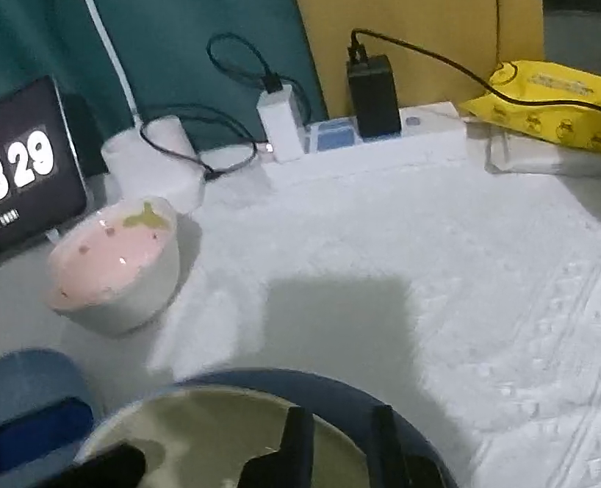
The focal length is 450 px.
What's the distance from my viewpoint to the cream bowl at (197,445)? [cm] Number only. 15.4
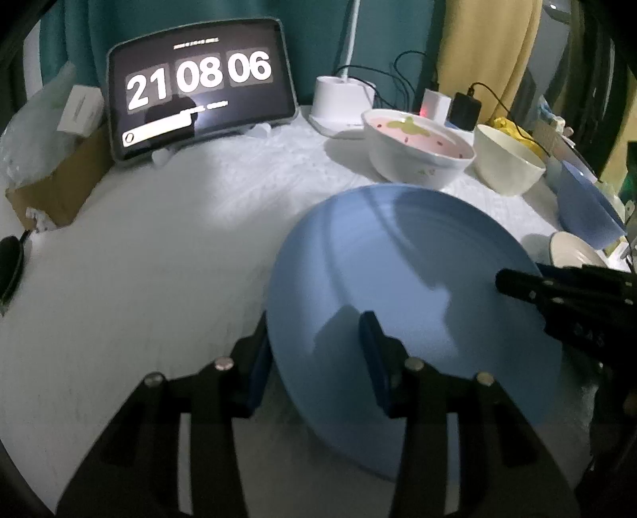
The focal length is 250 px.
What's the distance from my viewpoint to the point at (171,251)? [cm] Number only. 15.2
